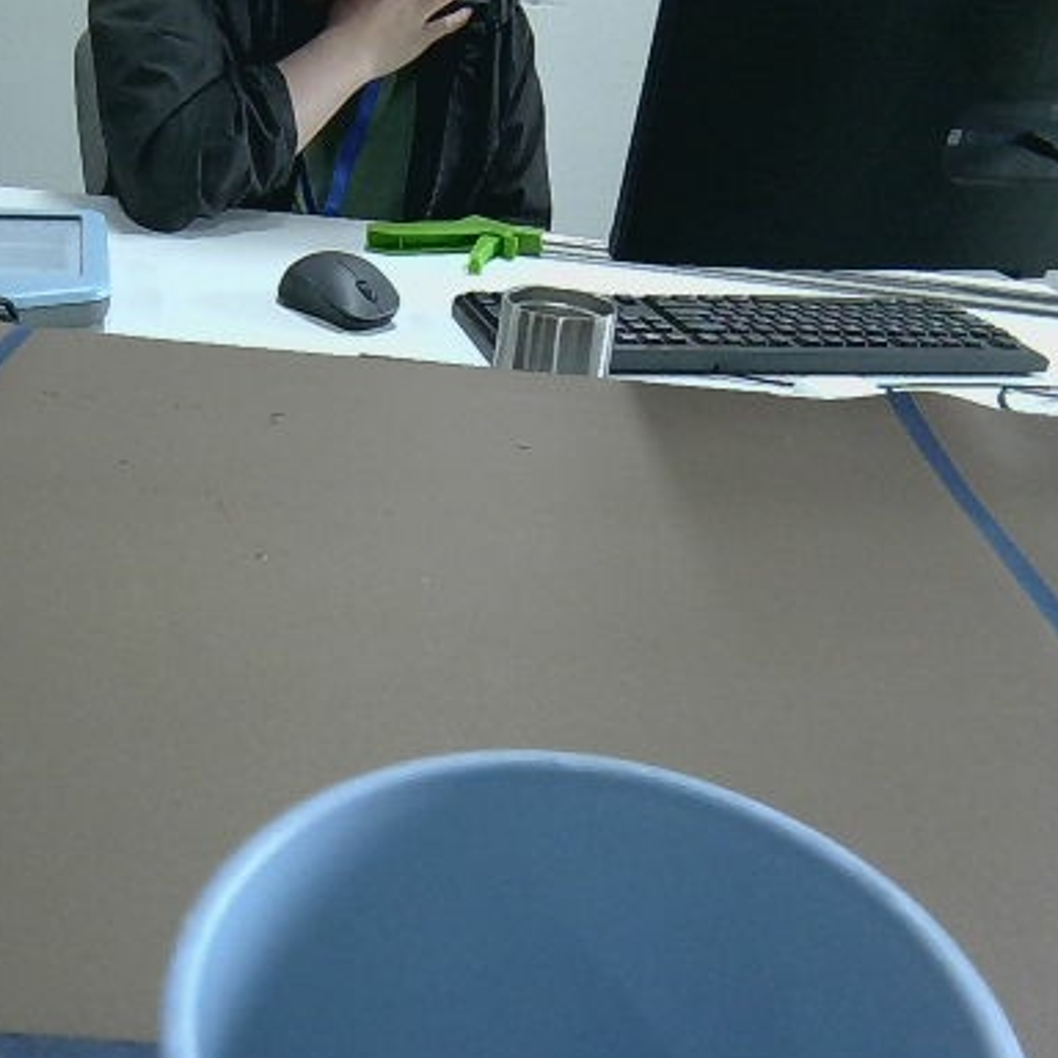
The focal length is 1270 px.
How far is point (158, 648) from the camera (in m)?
0.360
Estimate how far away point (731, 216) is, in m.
0.639
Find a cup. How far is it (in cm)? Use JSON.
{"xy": [516, 1012], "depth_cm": 16.5}
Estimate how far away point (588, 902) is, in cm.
15.7
